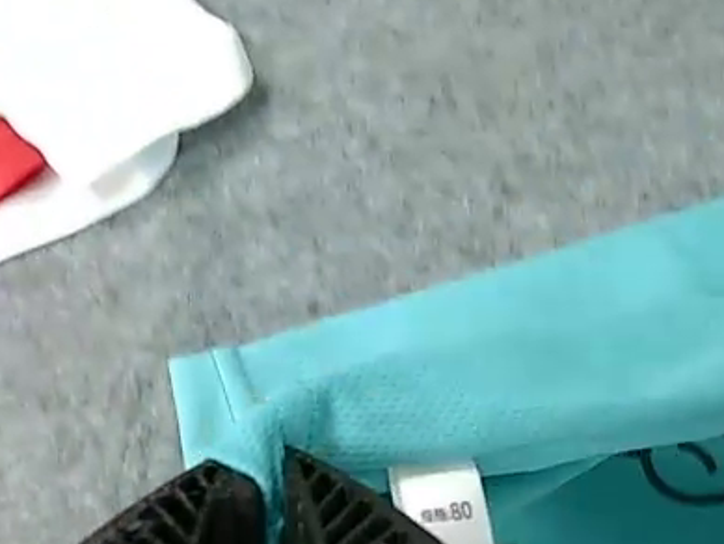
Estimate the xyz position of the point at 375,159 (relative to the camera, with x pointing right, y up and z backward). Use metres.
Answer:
(0.005, 0.042, -0.317)

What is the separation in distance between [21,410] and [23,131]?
0.109 meters

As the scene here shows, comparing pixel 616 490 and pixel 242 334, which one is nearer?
pixel 616 490

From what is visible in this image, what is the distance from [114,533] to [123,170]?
0.230m

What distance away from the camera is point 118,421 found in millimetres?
268

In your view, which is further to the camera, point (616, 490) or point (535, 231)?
point (535, 231)

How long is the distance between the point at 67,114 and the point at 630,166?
0.206m

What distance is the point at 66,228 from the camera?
307 millimetres

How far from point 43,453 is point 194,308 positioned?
6.9 centimetres

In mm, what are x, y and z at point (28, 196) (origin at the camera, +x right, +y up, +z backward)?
(-126, 29, -315)

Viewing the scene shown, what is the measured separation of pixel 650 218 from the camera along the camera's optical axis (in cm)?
29.9

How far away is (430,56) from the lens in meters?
0.334

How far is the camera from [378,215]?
1.006ft

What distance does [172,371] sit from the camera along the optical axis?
0.891ft

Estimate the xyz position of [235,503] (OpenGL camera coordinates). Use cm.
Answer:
(-1.8, -3.4, -12.1)

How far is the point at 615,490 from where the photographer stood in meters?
0.229

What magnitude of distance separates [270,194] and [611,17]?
0.144 m

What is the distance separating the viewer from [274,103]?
0.333 meters

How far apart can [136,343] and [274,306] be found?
4.9cm

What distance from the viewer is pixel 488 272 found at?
0.922 feet

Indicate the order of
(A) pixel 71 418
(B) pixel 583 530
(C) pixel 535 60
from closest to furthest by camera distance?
1. (B) pixel 583 530
2. (A) pixel 71 418
3. (C) pixel 535 60

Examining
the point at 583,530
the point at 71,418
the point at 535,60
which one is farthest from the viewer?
the point at 535,60
